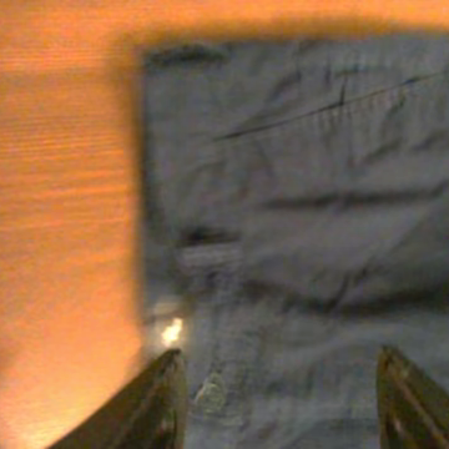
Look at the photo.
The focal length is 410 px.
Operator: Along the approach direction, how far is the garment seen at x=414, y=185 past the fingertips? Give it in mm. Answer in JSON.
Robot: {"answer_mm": 213}
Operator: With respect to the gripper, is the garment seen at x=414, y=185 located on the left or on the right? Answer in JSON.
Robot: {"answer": "right"}
